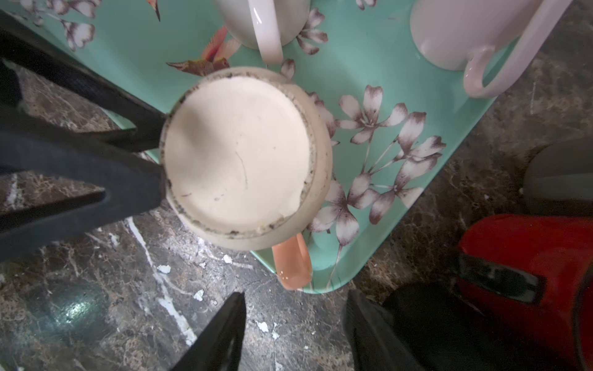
Benchmarked against the teal floral tray seen at x=398, y=111, is the terracotta mug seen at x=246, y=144 farther or closer from the viewer's standpoint?
Closer
To get the teal floral tray seen at x=398, y=111 to the horizontal middle of the wrist-camera image, which way does it need to be moved sideways?
Left
Keeping the teal floral tray seen at x=398, y=111 where it is, which way must the terracotta mug be moved to reach it, right or left?
Right
Is the 0.031 metres opening of the gripper too small for the terracotta mug?
Yes
